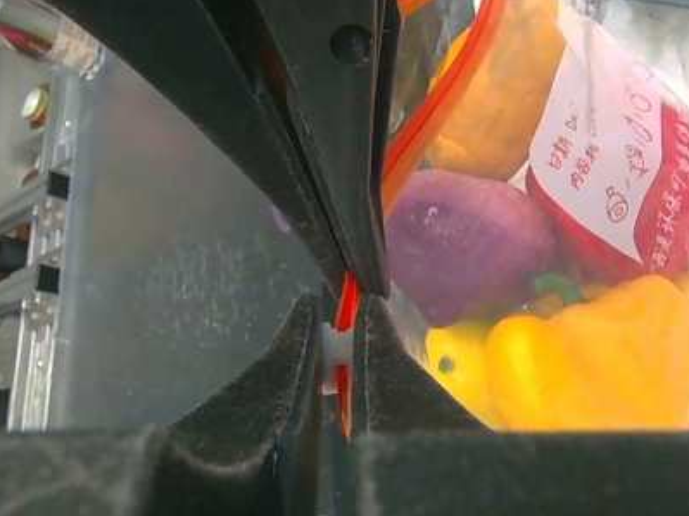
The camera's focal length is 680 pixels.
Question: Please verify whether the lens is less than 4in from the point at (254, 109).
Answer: Nope.

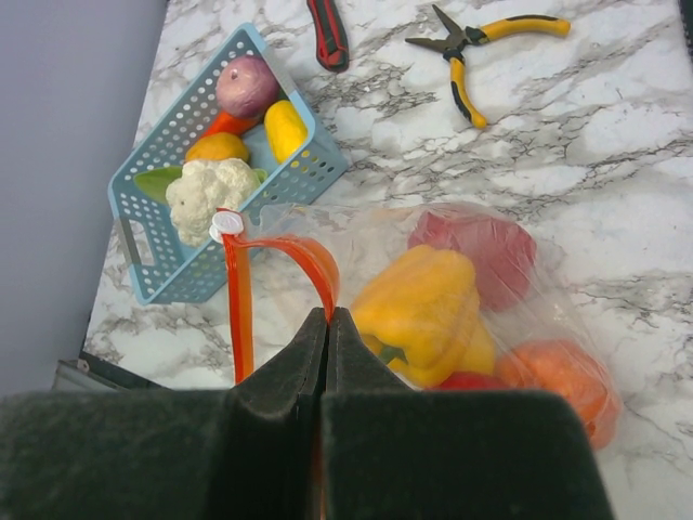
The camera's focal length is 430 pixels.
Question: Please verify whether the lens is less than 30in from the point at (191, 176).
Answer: Yep.

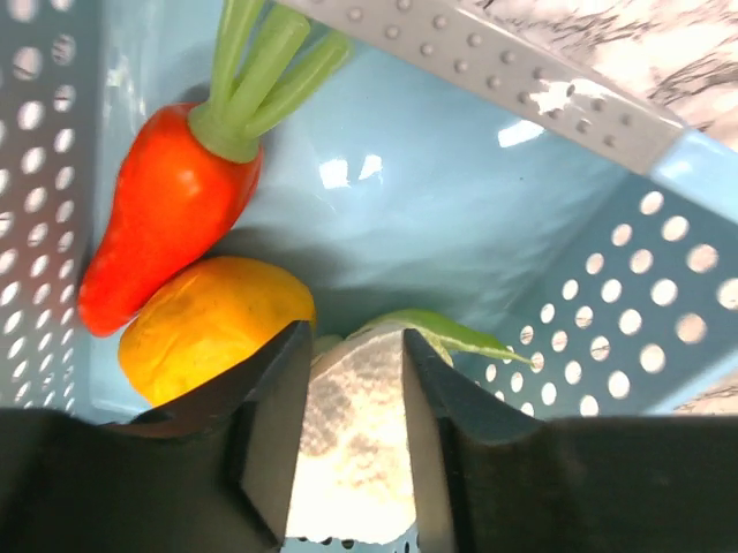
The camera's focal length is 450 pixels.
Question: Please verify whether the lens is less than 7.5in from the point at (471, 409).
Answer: Yep.

